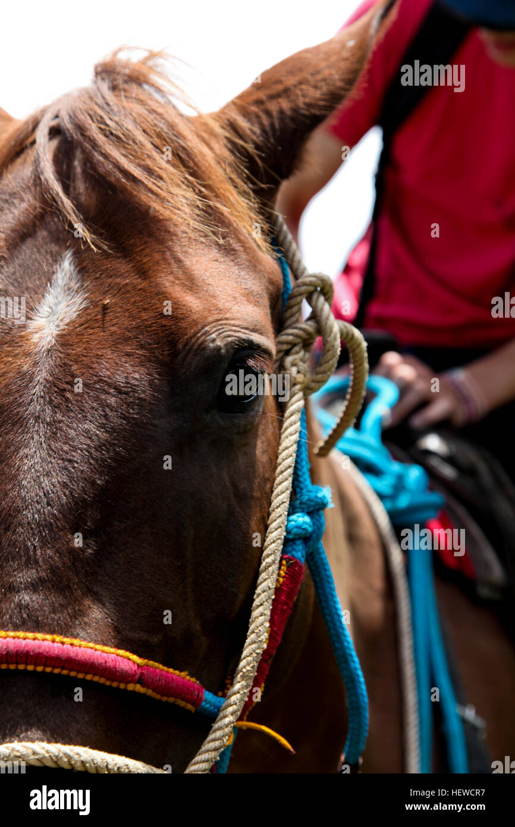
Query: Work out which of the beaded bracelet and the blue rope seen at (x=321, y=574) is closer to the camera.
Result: The blue rope
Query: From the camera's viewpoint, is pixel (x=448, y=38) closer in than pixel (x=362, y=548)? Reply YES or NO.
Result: NO
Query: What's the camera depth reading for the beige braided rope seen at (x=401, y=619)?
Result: 44.4in
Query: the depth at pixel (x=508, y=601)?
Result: 47.2in
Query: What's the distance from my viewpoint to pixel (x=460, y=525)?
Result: 47.9in
